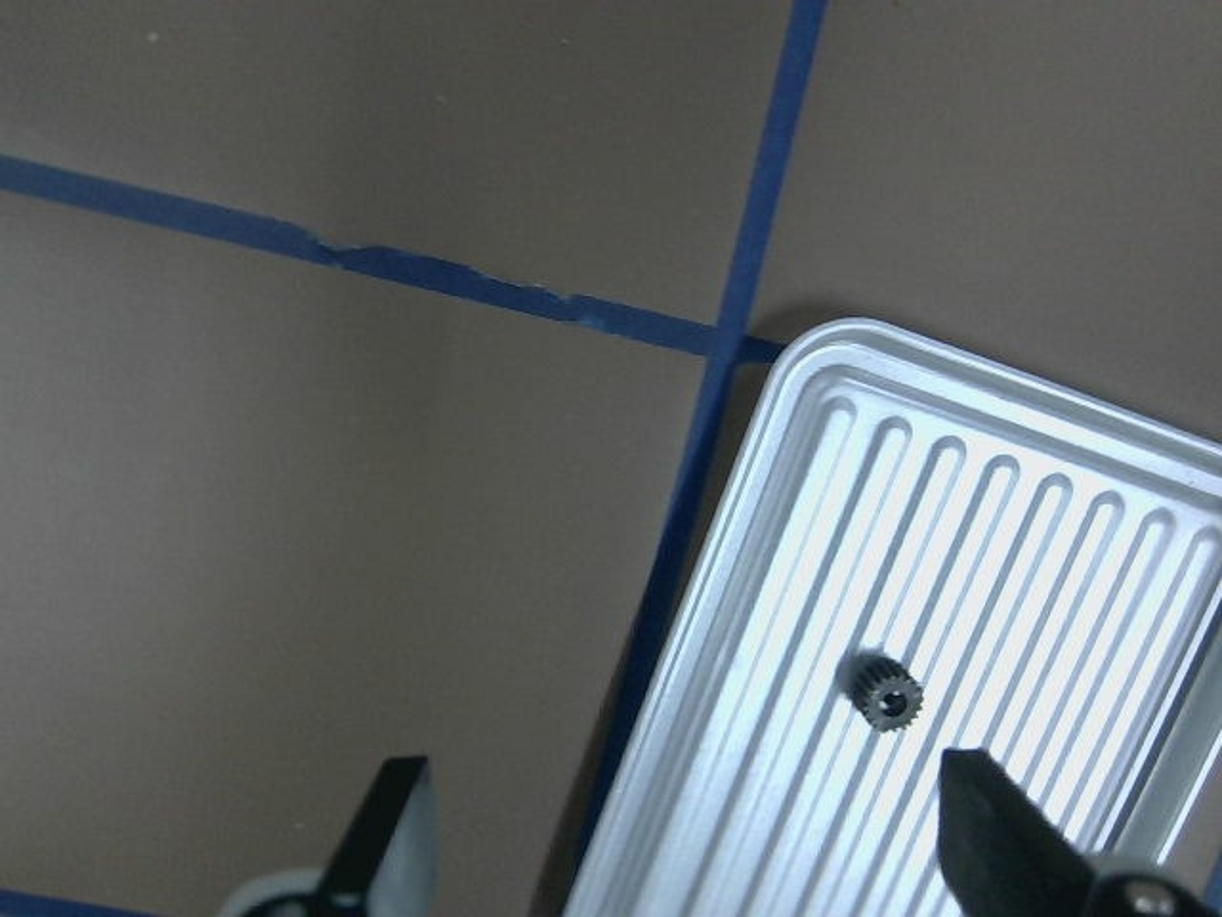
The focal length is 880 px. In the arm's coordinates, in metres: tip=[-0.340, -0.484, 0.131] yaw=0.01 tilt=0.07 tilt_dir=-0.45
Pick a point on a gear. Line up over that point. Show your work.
Gear: pixel (884, 692)
Going straight down, the gripper lands at: (626, 587)
Error right in the image ~ 0.084 m
Error up in the image ~ -0.035 m
Image right, in the arm's axes = (cos(yaw), sin(yaw)) = (cos(0.01), sin(0.01)) = (1.000, 0.010)
Image up, in the arm's axes = (-sin(yaw), cos(yaw)) = (-0.010, 1.000)
Move = error right * image right + error up * image up = 0.084 * (1.000, 0.010) + (-0.035) * (-0.010, 1.000) = (0.084, -0.034) m
Goal = tip + move = (-0.340, -0.484) + (0.084, -0.034) = (-0.256, -0.518) m
Distance to move = sqrt(0.084**2 + (-0.034)**2) = 0.091 m
Lined up to begin with (within 0.02 m)? 0.091 >= 0.02, so no
